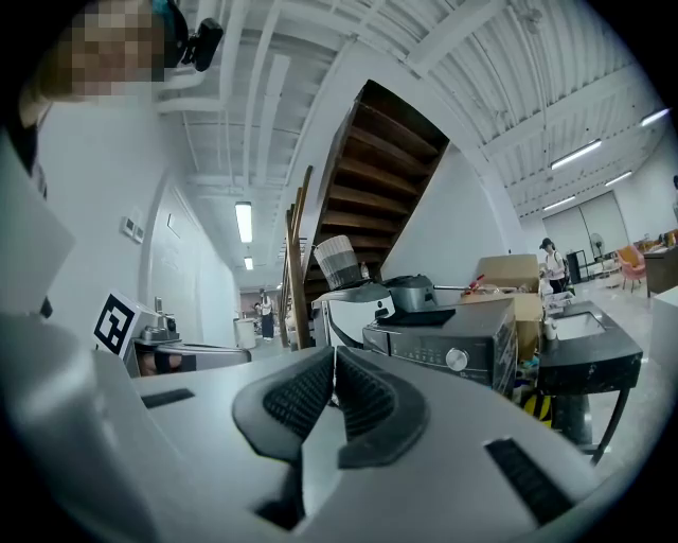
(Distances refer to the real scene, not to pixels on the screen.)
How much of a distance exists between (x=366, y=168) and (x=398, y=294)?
1.290 metres

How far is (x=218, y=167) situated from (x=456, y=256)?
2585 millimetres

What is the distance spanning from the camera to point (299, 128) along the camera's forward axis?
3.905 feet

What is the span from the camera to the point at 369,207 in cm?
168.0

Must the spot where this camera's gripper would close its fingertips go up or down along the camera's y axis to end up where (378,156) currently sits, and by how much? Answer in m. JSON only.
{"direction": "up", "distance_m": 1.126}

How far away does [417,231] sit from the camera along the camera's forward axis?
189.0 cm

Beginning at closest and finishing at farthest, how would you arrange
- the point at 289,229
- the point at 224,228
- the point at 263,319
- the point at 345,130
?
the point at 345,130, the point at 289,229, the point at 224,228, the point at 263,319

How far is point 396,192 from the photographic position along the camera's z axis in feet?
5.593

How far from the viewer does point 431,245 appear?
176.2 cm

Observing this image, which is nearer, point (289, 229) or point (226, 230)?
point (289, 229)

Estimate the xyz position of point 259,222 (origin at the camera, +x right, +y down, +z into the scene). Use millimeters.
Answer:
(-1448, -847, 2591)

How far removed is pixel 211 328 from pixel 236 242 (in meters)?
1.961

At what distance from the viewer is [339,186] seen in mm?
1441

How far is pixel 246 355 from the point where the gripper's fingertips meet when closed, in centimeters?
11.7

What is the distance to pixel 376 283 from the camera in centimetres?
125.8

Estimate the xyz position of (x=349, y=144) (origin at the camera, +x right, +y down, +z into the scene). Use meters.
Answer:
(0.070, -1.049, 1.139)

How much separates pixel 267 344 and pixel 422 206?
4413 millimetres

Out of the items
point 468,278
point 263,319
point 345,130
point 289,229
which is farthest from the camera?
point 263,319

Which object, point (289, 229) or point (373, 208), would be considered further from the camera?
point (289, 229)

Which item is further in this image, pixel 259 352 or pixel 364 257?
pixel 259 352

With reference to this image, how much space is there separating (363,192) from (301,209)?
28.90 inches

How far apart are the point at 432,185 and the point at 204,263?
3.123 m

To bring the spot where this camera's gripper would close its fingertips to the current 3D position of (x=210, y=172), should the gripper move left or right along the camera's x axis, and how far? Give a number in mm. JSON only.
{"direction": "left", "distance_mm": 1254}

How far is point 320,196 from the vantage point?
4.672 feet

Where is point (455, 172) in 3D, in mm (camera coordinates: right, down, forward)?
(1285, -1098, 1406)

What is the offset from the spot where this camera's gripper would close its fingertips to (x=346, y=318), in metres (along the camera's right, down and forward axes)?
(0.051, 0.292, 0.994)

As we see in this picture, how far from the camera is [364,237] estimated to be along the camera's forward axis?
2.041 m
